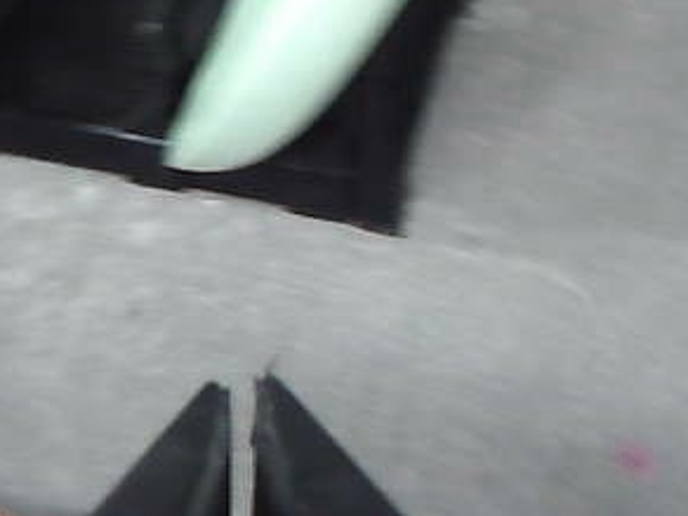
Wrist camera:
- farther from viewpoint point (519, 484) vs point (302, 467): Point (519, 484).
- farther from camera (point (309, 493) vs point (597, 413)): Point (597, 413).
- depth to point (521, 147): 37.7 centimetres.
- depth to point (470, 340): 33.8 centimetres.
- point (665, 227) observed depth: 35.4 centimetres.
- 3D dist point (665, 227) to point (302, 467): 27.4 centimetres.
